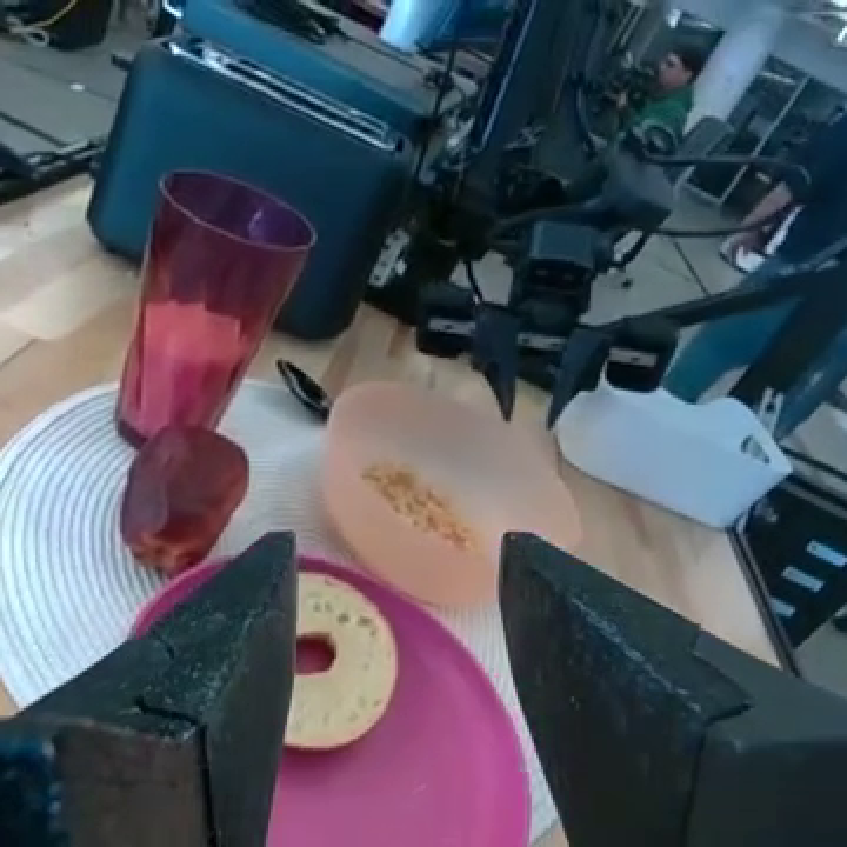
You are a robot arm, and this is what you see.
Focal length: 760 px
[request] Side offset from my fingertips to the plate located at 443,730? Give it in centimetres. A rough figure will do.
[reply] Right: 5 centimetres.
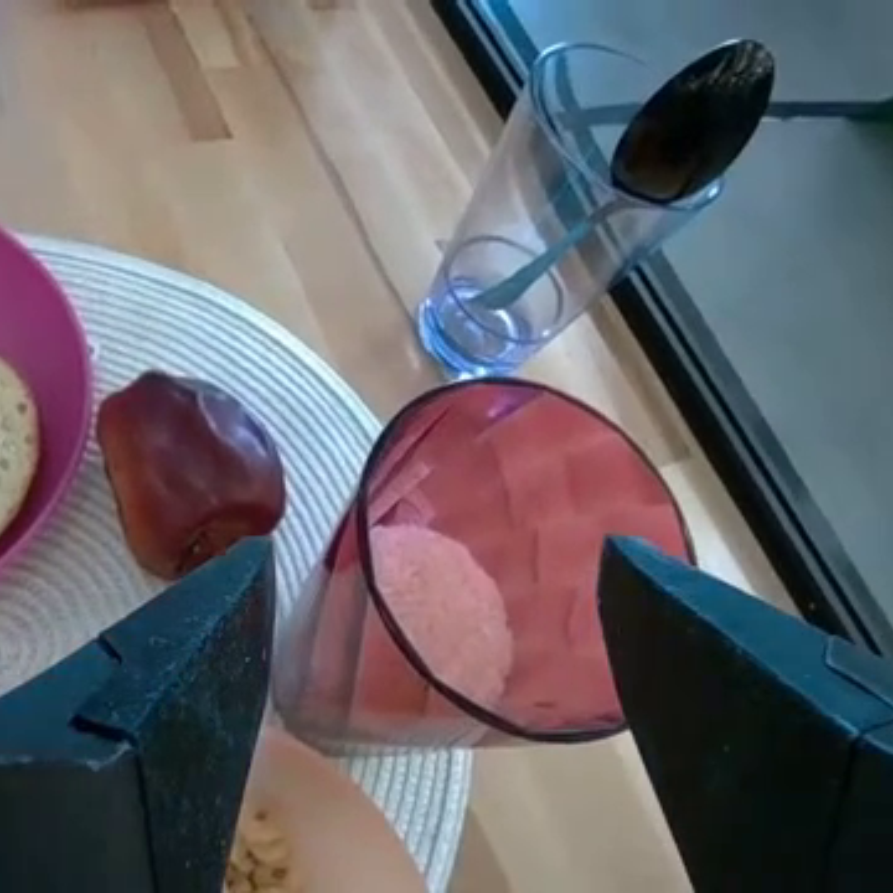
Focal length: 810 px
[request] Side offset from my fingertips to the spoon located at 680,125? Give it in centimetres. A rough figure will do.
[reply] Right: 10 centimetres.
